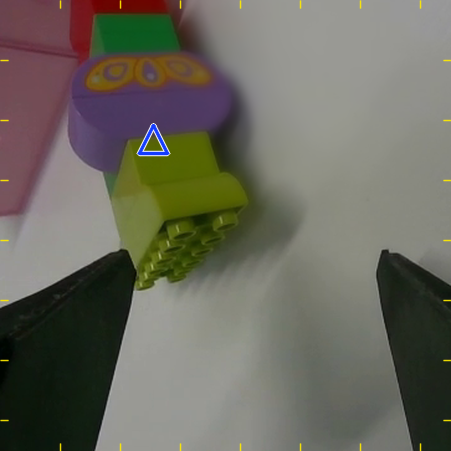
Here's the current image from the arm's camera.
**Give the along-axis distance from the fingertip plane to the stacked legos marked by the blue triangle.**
54 millimetres

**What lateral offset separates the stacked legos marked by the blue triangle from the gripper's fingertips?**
39 millimetres to the left

